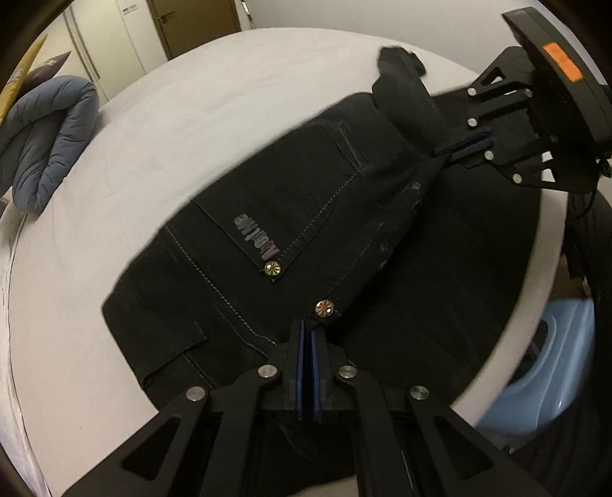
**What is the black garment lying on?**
The black garment is lying on a white surface that looks like a bed.

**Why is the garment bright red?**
It isn't red; it's black.

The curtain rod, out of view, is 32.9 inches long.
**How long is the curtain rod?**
The curtain rod is 32.9 inches long.

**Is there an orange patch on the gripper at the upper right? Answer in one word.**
Yes

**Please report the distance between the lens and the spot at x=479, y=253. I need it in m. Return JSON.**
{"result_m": 0.142}

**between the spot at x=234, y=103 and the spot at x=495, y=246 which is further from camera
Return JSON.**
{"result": "spot at x=234, y=103"}

